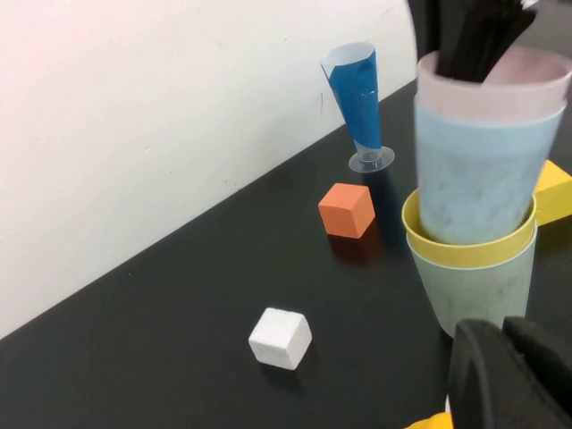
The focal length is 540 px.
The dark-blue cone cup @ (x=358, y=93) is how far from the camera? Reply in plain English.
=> The z-distance from the camera to the dark-blue cone cup @ (x=358, y=93) is 53.5 cm.
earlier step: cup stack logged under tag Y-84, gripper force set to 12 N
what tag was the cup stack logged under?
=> Y-84
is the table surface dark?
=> yes, it's black or close to it
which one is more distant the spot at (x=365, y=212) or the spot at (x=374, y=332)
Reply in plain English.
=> Of the spot at (x=365, y=212) and the spot at (x=374, y=332), the camera is farther from the spot at (x=365, y=212).
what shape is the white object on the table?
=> a cube
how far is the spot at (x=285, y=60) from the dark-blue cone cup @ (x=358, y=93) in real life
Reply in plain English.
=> The dark-blue cone cup @ (x=358, y=93) and the spot at (x=285, y=60) sit about 11.8 cm from each other.
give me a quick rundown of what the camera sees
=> A dark tabletop in front of a pale wall holds a few small blocks and a blue, flared glass-like item on a clear round base. On the right is a stack of pastel cups, with a black gripper finger at the top cup. More dark gripper parts show at the bottom right, near something yellow that is only partly in view.
